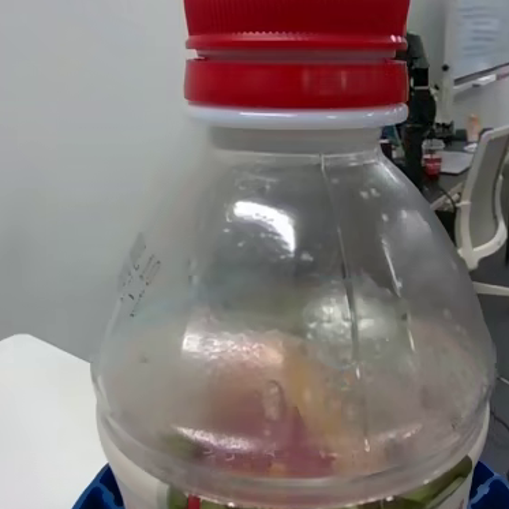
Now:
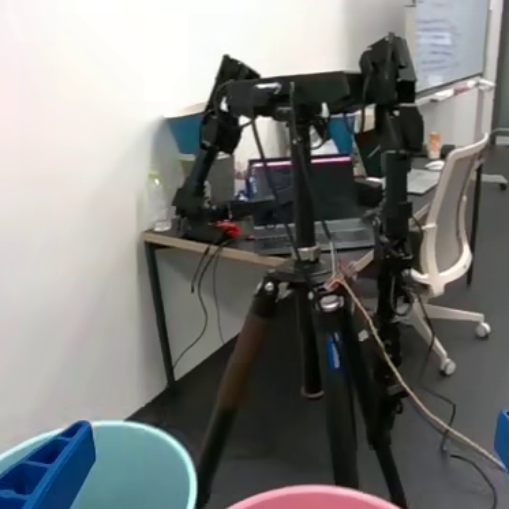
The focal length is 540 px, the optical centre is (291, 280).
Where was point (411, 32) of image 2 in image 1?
[453, 19]
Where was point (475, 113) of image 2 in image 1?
out of view
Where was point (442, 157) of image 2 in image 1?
[479, 139]
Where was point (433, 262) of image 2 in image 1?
[467, 237]
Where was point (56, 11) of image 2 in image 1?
[131, 15]
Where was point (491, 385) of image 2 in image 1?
out of view
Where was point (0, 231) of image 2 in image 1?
[85, 204]
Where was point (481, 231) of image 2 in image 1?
out of view
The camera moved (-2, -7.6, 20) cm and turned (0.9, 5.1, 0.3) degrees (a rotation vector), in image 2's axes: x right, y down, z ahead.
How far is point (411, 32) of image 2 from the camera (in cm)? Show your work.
Match in image 1: (453, 19)
Lens distortion: small
With the camera's turn undone = (453, 19) rotated by (-0.9, -5.1, -0.3) degrees = (400, 34)
Shift in x = 400 - 411 = -11 px
Pixels from centre = 400 - 291 = 109 px
Depth = (focal length · move right - pixels from centre · move ahead) / shift = (540 · (-2) - 109 · 20) / (-11) = (-1080 - 2180) / (-11) = -3260 / (-11) = 296.4 cm
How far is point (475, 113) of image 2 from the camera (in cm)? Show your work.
Match in image 1: out of view, so can't triangulate
Depth by eye ≈ 463.5 cm
